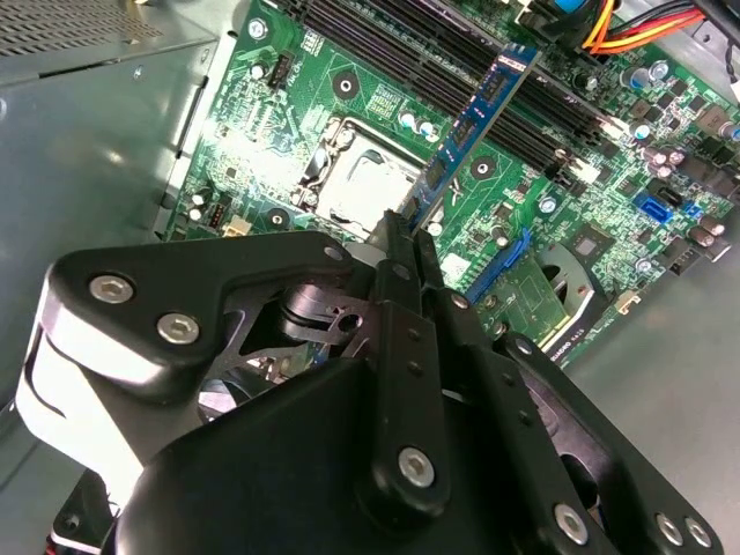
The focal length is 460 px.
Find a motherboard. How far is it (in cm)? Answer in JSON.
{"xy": [594, 191], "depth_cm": 22.5}
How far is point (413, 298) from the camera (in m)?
0.117
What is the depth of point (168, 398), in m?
0.072
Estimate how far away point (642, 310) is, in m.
0.251
